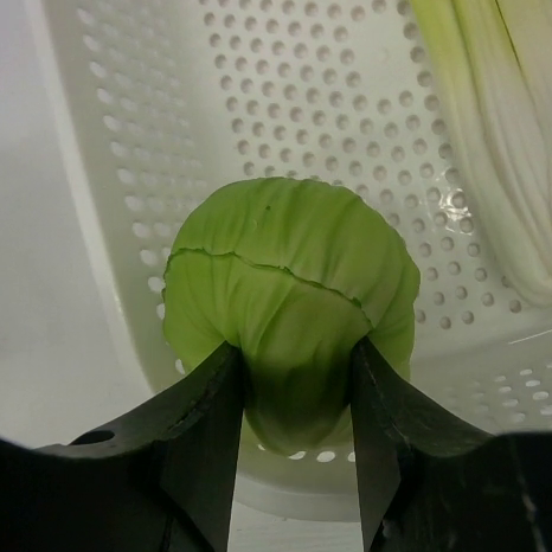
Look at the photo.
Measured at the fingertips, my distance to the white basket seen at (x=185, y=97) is one hundred fifty-two millimetres.
